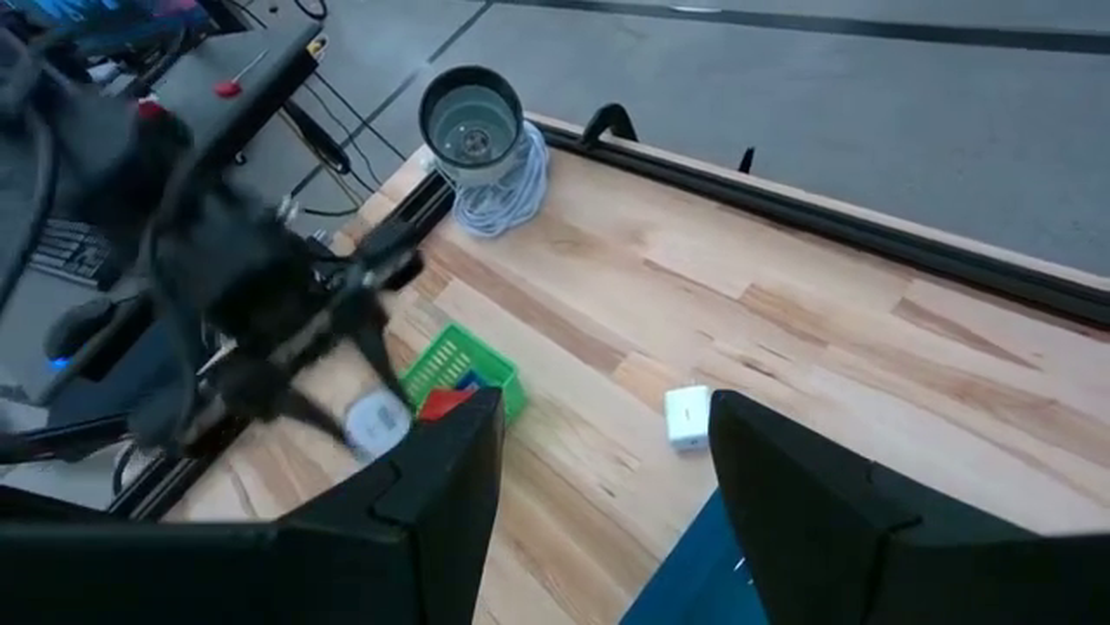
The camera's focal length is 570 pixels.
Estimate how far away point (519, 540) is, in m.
0.488
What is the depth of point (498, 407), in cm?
9.8
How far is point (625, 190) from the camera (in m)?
0.673
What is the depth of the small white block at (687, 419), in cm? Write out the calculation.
Physical size ~ 5.0 cm
Opposite edges: (687, 388), (687, 448)
Apparent size = 448 - 388 = 60 px
Distance from the camera = focal length * physical size / apparent size = 570 * 5.0 / 60 = 47.5 cm
